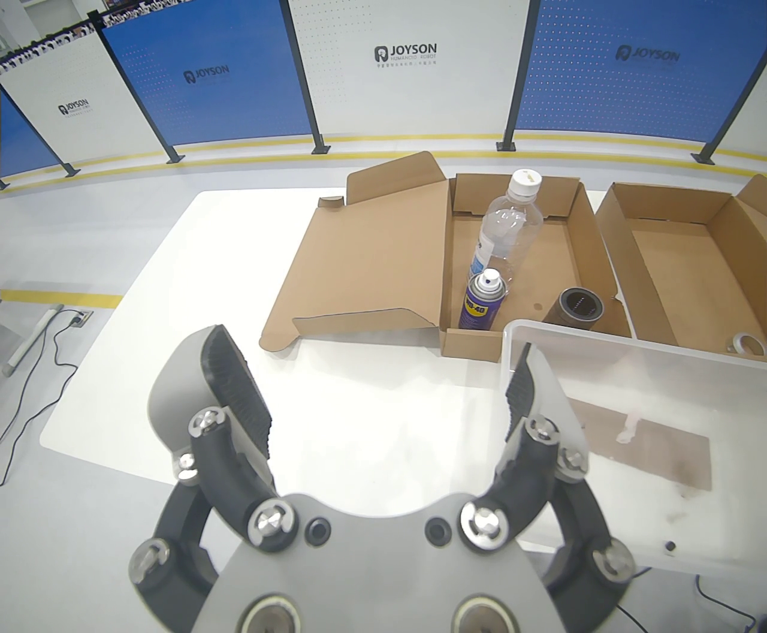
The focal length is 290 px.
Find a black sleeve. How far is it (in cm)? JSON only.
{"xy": [577, 306], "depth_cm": 34.6}
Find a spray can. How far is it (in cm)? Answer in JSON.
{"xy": [482, 301], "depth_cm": 32.2}
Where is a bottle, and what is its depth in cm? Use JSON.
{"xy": [507, 232], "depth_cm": 31.5}
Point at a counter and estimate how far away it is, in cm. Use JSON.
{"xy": [361, 407], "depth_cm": 36.9}
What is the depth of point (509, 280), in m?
0.393
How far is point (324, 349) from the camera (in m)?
0.418
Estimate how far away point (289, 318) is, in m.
0.439
